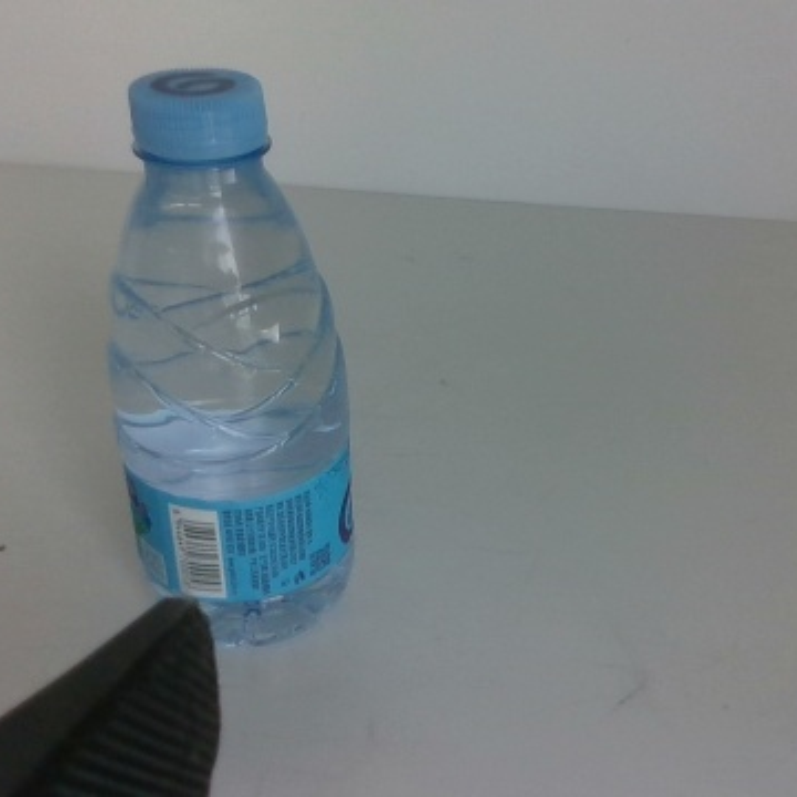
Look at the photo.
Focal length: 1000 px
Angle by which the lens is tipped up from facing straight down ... 58°
